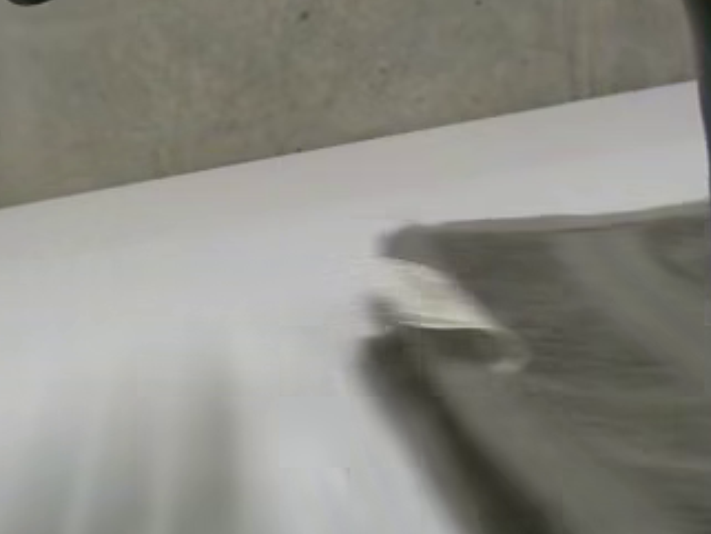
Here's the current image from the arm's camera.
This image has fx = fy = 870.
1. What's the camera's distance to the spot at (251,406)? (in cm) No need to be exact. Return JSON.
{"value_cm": 32}
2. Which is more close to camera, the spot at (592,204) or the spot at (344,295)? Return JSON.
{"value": "spot at (344,295)"}
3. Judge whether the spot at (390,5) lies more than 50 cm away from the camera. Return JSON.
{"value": true}
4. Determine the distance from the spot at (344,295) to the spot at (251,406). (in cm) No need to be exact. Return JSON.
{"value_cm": 10}
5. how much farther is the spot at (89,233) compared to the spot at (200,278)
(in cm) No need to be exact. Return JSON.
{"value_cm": 10}
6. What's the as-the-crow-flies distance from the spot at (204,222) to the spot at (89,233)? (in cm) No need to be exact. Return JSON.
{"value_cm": 8}
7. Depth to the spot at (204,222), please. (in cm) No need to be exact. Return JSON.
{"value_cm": 54}
